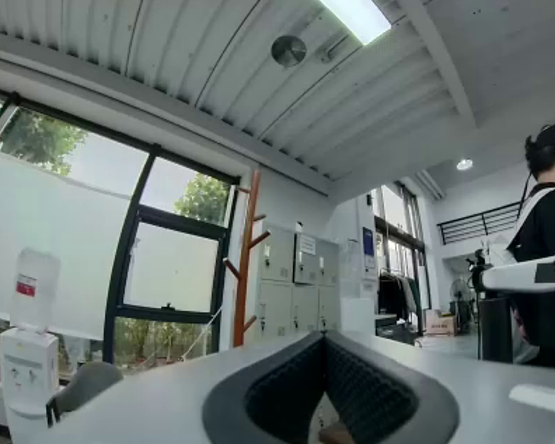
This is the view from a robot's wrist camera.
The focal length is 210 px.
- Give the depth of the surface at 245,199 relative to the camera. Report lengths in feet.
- 7.0 ft
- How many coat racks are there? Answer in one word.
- One
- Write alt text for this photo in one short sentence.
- A wide-angle view of a bright room with large windows, lockers and a person at the right edge.
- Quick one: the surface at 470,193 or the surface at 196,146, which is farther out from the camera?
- the surface at 470,193
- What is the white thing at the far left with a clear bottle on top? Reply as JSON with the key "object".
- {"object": "water dispenser"}
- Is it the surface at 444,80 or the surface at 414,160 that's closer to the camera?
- the surface at 444,80
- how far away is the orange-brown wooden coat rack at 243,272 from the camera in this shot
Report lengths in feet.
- 2.3 ft
